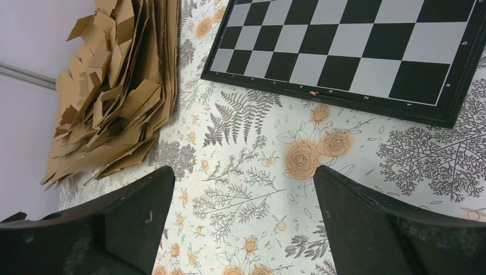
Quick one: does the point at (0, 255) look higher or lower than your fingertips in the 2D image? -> Lower.
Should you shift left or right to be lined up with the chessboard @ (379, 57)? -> Right.
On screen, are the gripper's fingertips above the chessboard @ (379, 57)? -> No.
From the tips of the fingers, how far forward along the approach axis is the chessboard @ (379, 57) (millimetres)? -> 127mm.
